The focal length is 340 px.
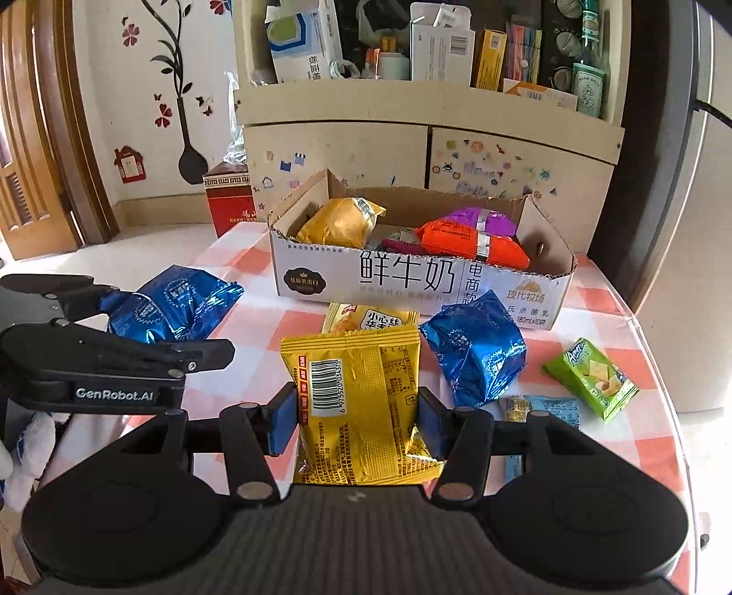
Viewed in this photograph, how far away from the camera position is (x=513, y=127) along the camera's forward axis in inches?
13.78

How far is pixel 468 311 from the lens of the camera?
0.245 m

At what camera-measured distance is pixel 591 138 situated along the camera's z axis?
12.73 inches

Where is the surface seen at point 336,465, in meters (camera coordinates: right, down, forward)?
(-0.008, 0.059, 0.123)

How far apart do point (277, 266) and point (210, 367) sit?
0.164 meters

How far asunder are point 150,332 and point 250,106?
38.4cm

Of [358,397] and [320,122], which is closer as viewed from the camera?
[358,397]

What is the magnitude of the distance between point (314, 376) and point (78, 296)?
0.502 feet

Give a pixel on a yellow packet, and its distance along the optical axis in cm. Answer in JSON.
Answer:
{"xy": [362, 403], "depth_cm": 13.4}

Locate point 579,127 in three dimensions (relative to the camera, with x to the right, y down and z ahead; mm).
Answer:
(287, -239, 320)

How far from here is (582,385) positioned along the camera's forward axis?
0.233 meters

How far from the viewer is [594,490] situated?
0.157ft

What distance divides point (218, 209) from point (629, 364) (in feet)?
2.656

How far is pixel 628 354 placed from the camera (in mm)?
271

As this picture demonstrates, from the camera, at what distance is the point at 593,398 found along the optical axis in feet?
0.728

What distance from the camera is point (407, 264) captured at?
0.942 feet

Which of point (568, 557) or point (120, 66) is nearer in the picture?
point (568, 557)
